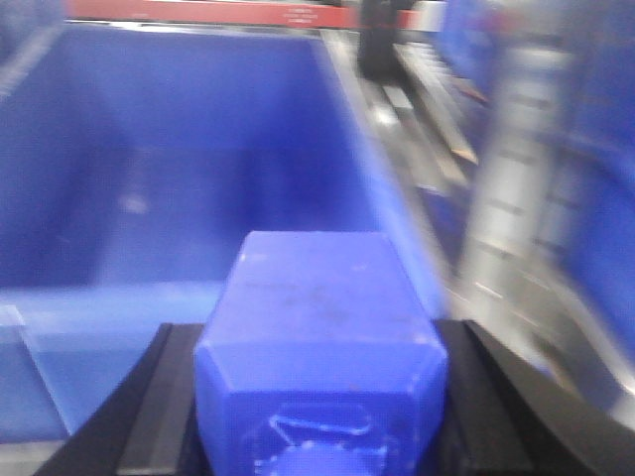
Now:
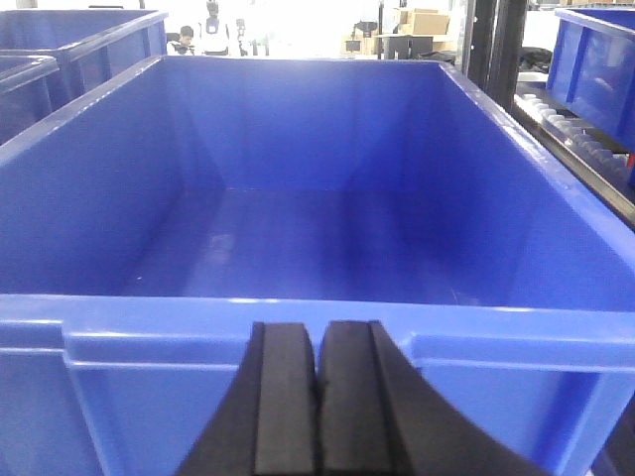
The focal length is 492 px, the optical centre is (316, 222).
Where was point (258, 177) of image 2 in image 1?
[164, 136]
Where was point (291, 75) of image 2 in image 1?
[188, 46]
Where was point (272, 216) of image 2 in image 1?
[179, 176]
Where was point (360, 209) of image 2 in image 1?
[258, 167]
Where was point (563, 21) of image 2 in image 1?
out of view
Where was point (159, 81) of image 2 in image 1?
[60, 52]
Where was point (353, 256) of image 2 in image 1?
[250, 212]
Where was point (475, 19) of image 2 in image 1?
out of view
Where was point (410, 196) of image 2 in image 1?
[302, 153]
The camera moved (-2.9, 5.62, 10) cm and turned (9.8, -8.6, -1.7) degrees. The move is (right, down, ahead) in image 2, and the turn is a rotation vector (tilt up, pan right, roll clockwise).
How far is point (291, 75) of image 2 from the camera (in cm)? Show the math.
In image 1: (188, 46)
Lens distortion: small
Corrected for the turn = (188, 46) rotated by (-9.8, 8.6, 1.7) degrees = (272, 137)
Disparity in y = 137 - 75 = 62 px
Pixels from centre = 137 - 222 = -85 px
Depth = (focal length * move down - pixels from centre * move ahead) / disparity = (492 * 5.62 - (-85) * 10) / 62 = (2765.04 - (-850)) / 62 = 3615.04 / 62 = 58.3 cm
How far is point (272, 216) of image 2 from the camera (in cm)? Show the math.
In image 1: (179, 176)
Lens distortion: small
Corrected for the turn = (179, 176) rotated by (-9.8, 8.6, 1.7) degrees = (256, 258)
Disparity in y = 258 - 216 = 42 px
Pixels from centre = 258 - 222 = 36 px
Depth = (focal length * move down - pixels from centre * move ahead) / disparity = (492 * 5.62 - 36 * 10) / 42 = (2765.04 - 360) / 42 = 2405.04 / 42 = 57.3 cm
